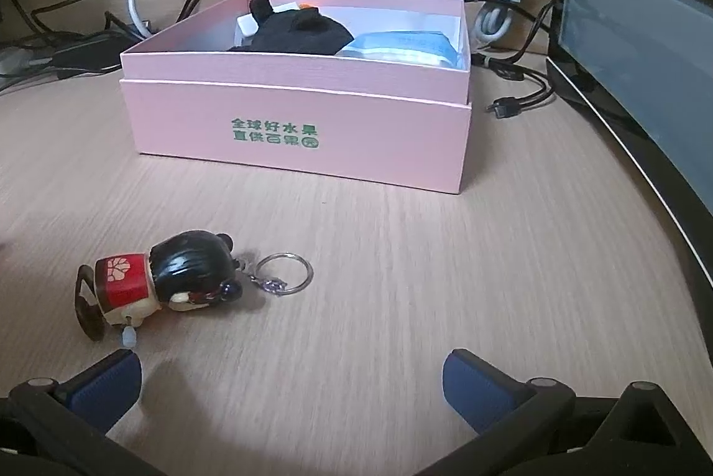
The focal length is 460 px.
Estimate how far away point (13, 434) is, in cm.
7.4
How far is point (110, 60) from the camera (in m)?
0.437
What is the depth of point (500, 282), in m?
0.184
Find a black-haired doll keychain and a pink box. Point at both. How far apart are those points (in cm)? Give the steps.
Black-haired doll keychain: at (189, 270), depth ≈ 16.7 cm
Pink box: at (365, 119), depth ≈ 22.1 cm
Gap across the image ≈ 10.2 cm
Depth gap = 22.1 - 16.7 = 5.4 cm
Total distance = √(gap across the image² + depth gap²) = √(10.2² + 5.4²) = 11.5 cm
